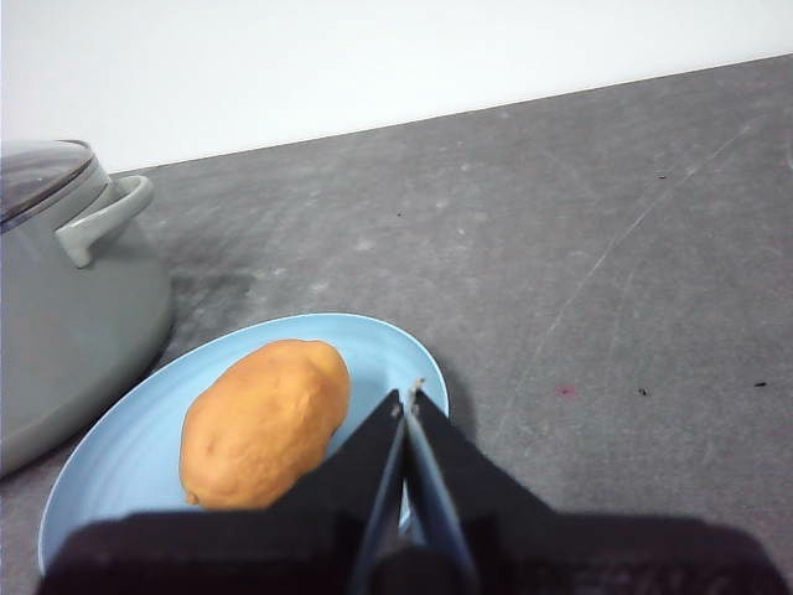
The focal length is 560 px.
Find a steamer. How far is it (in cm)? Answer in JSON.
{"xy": [62, 336], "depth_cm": 30.9}
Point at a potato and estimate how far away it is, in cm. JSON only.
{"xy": [263, 423], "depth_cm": 24.5}
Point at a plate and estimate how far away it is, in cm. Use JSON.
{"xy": [87, 490], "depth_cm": 28.7}
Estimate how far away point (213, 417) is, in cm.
24.7
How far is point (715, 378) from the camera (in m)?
0.273
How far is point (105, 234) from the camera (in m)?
0.325
